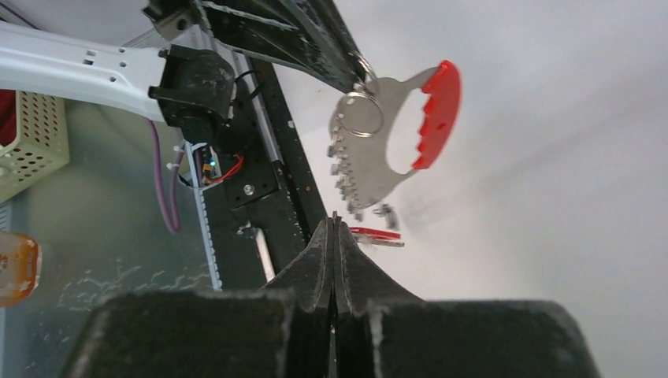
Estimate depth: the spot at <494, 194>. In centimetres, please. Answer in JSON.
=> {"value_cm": 36.9}
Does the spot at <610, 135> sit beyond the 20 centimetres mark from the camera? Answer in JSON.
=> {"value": true}
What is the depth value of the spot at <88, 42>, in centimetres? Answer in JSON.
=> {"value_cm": 34.0}
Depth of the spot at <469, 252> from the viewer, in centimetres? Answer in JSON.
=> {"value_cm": 35.7}
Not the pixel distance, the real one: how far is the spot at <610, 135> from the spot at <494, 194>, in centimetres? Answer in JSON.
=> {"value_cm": 13.6}
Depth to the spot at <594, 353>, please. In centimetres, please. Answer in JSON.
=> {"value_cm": 30.2}
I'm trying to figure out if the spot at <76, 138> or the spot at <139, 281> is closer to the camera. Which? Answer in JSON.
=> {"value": "spot at <139, 281>"}
